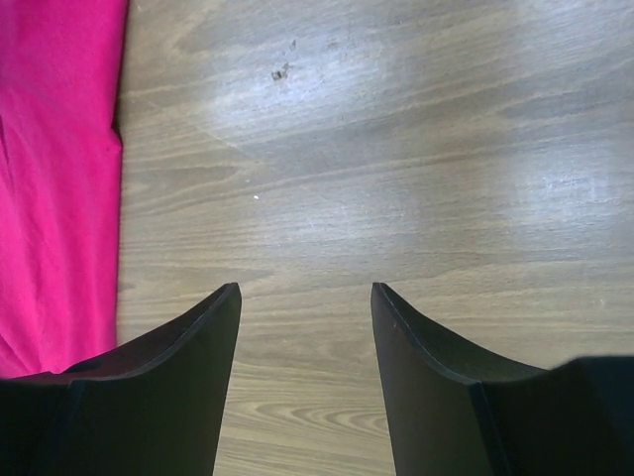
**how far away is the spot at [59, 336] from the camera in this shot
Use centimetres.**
approx. 38.8 cm

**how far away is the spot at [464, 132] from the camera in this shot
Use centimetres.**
approx. 18.3 cm

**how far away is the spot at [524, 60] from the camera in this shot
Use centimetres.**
approx. 16.3 cm

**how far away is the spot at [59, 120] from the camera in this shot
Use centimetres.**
approx. 25.0 cm

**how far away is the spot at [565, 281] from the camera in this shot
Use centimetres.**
approx. 19.8 cm

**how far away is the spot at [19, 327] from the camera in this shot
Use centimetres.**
approx. 41.1 cm

